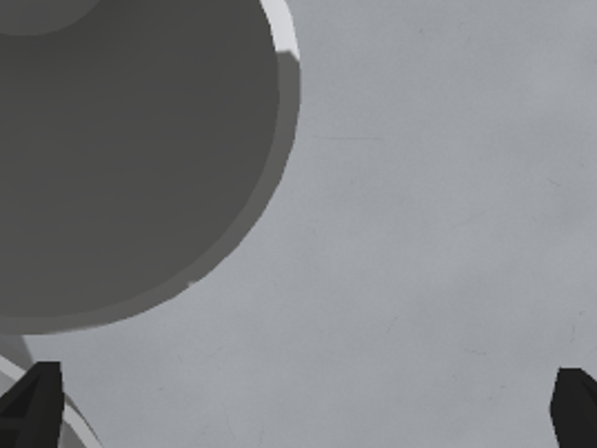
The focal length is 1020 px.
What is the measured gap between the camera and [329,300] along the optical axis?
28.6cm

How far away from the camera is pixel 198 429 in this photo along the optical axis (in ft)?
0.967

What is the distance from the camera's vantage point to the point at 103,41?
21.3 cm

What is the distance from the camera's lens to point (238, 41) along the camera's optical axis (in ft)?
0.497

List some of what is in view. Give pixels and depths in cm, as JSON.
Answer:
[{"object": "cup", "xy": [23, 80], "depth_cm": 20.7}]

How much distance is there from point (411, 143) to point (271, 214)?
41mm

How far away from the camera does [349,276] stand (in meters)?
0.284

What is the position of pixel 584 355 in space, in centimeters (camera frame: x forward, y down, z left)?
(32.1, 4.1, -8.9)

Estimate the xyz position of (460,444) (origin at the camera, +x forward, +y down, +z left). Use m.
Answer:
(0.325, 0.070, -0.051)

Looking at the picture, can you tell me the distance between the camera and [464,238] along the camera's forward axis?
0.288 m

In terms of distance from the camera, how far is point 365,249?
0.281 m

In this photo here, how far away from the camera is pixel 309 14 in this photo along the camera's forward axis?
246mm
